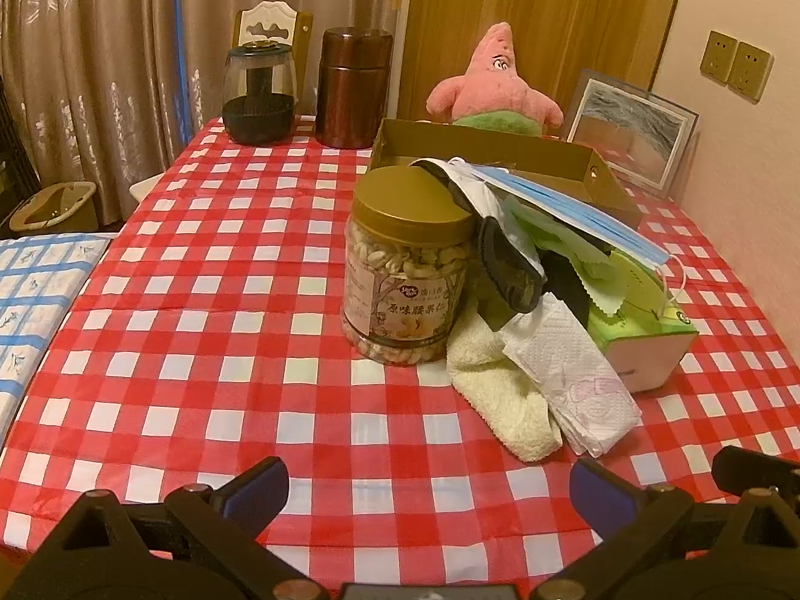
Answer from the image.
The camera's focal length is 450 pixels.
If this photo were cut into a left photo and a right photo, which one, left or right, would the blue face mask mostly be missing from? Left
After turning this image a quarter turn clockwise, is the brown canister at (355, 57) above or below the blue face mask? Above
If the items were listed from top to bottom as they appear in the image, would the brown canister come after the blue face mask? No
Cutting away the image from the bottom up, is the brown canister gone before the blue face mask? No
